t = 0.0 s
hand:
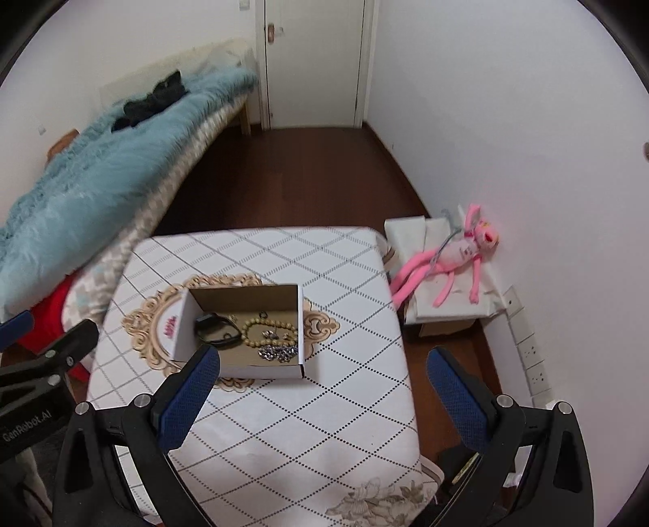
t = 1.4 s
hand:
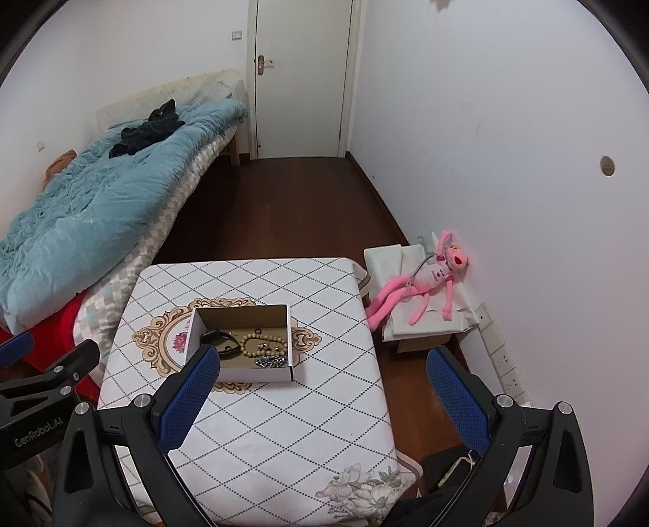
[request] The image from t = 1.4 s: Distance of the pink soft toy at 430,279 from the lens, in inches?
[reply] Approximately 34.0 inches.
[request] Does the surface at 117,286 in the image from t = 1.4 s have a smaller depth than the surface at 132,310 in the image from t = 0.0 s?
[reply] No.
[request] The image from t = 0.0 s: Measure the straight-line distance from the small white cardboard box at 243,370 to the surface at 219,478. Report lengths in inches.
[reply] Approximately 6.9 inches.
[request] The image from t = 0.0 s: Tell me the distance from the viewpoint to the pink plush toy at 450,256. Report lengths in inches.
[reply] Approximately 30.0 inches.
